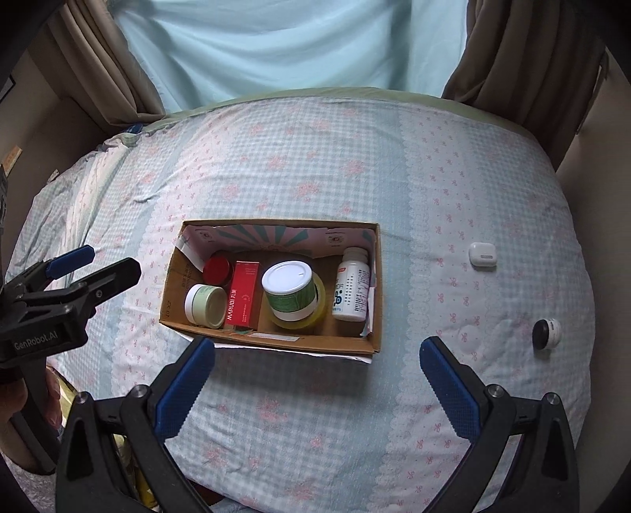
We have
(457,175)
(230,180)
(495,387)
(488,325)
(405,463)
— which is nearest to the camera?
(495,387)

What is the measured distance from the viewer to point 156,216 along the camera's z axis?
1.653 feet

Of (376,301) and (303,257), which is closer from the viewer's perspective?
(376,301)

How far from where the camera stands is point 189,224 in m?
0.36

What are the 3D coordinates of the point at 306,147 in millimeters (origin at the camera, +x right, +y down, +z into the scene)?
(-22, -276, 496)

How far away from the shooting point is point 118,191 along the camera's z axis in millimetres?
592

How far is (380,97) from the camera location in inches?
20.73

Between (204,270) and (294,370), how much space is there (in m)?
0.22

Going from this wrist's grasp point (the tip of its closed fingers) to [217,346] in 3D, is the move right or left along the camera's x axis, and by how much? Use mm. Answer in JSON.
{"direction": "left", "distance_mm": 130}

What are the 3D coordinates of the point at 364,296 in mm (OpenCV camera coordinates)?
(68, 36, 337)

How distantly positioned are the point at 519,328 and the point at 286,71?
1.07 metres

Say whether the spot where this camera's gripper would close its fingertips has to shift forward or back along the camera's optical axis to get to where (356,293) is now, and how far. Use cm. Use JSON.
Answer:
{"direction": "forward", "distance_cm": 20.4}

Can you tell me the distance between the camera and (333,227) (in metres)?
0.33

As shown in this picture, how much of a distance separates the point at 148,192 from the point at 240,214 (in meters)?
0.36

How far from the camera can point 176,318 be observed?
336 mm

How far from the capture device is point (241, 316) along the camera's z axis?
0.35 meters

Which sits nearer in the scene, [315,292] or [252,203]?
[315,292]

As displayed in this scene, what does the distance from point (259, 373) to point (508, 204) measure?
1.928 feet

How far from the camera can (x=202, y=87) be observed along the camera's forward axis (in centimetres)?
76.8

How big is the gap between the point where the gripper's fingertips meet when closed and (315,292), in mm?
214

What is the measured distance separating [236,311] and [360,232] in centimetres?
21.8

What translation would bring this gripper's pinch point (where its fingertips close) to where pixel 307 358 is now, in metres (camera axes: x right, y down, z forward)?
(-0.016, 0.098, 0.227)

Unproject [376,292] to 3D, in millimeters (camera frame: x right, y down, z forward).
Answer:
(72, 26, 285)

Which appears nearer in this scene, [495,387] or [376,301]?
[495,387]

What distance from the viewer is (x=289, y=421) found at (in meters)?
0.33

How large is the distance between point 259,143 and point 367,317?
477 millimetres

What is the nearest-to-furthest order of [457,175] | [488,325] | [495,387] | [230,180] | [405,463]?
[495,387] → [405,463] → [488,325] → [457,175] → [230,180]
